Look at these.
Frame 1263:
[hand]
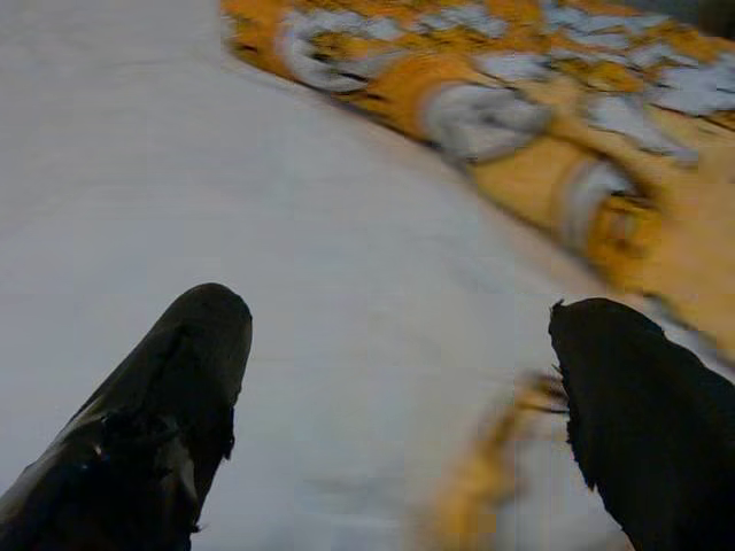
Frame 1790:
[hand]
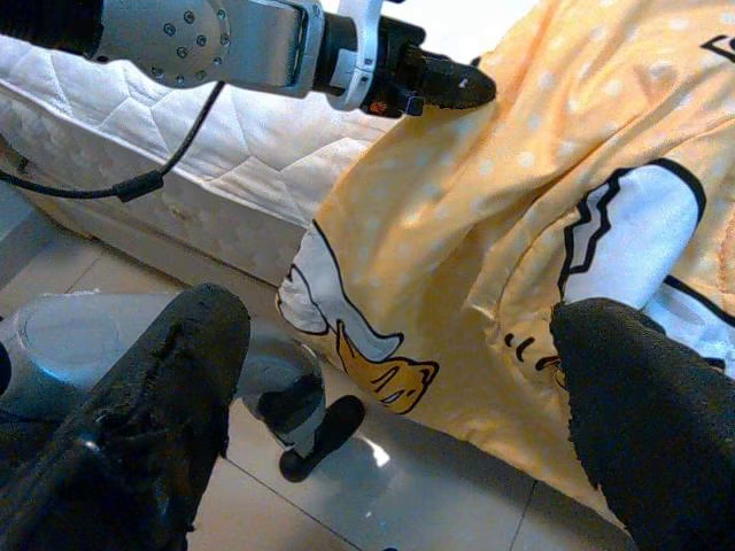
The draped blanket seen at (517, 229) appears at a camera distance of 0.333 m.
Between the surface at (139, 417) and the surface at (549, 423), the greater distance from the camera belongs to the surface at (549, 423).
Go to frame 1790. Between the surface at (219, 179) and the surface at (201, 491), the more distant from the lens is the surface at (219, 179).
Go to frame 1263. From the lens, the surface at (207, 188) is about 0.400 m away.
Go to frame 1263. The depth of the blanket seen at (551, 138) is 0.388 m.
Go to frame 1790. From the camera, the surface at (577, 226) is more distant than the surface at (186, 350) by 0.241 m.
